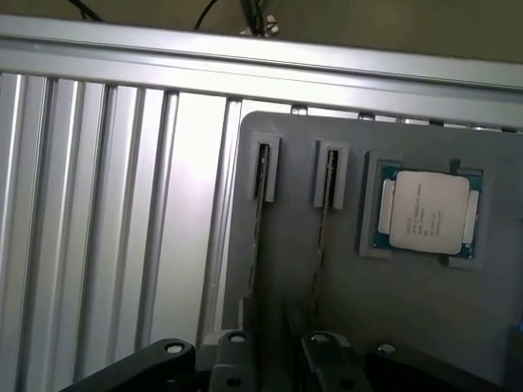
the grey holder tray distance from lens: 8.3 inches
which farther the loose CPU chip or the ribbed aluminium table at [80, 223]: The ribbed aluminium table
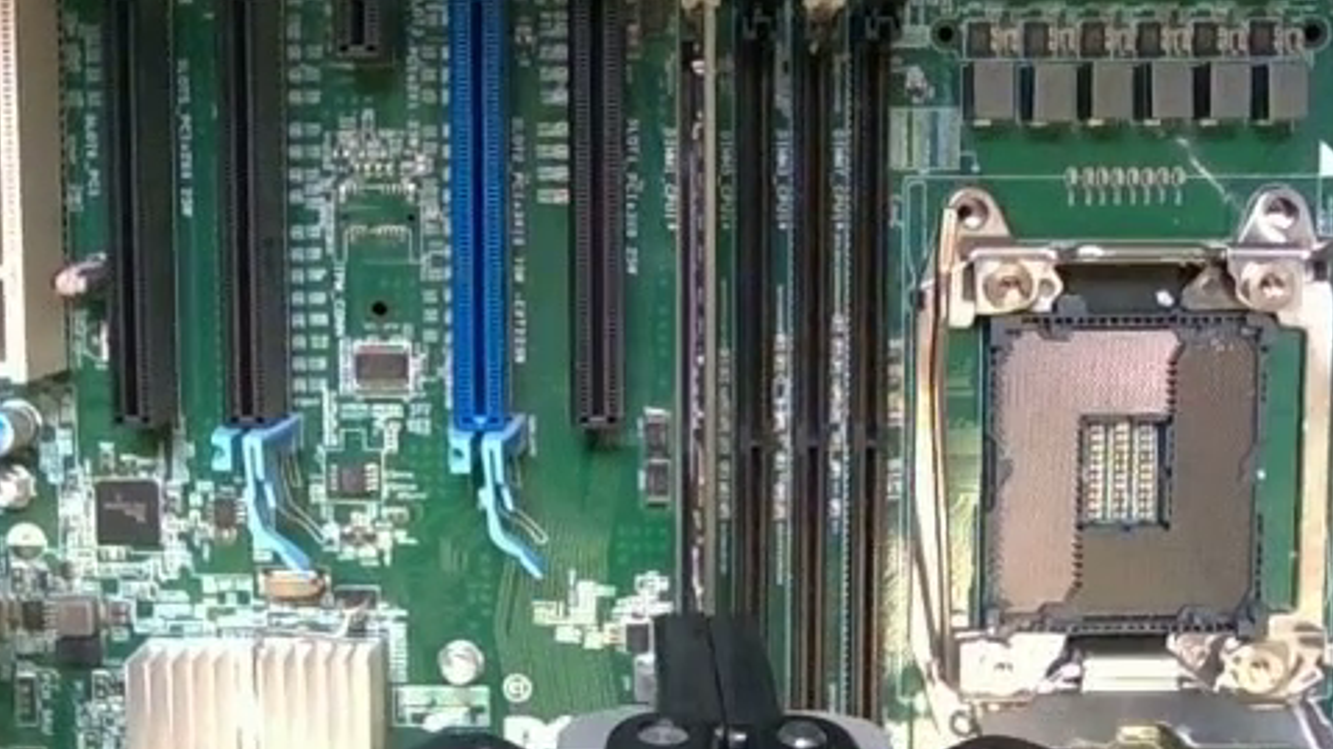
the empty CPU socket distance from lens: 7.8 inches
